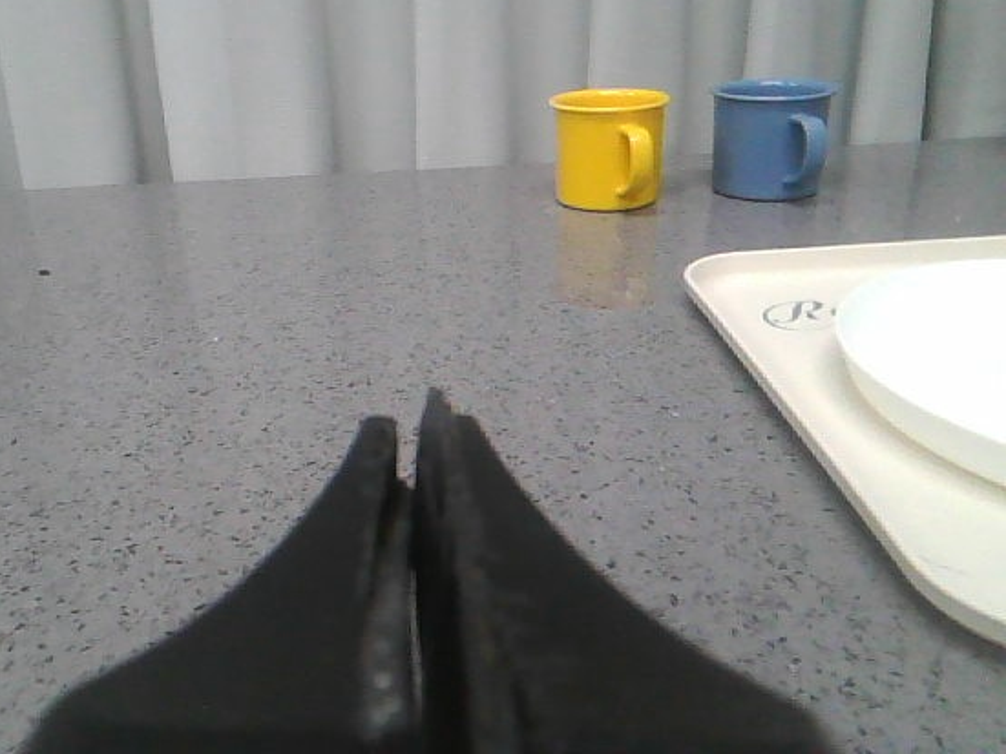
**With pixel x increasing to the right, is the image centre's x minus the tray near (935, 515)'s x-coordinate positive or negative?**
negative

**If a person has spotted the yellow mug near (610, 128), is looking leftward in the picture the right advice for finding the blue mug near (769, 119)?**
no

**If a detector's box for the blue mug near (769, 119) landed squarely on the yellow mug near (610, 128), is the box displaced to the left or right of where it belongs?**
left

